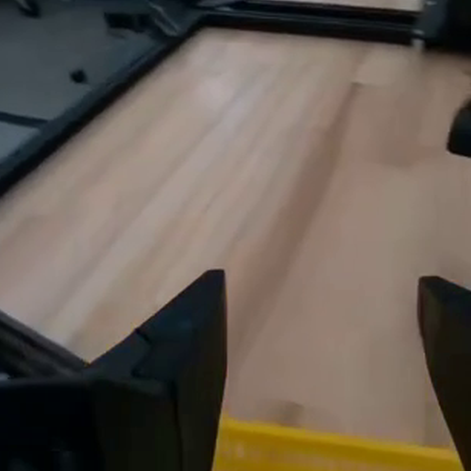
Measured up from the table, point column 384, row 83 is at 0.00 metres.
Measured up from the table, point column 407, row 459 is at 0.05 metres.
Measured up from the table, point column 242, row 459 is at 0.03 metres.
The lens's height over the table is 0.27 metres.
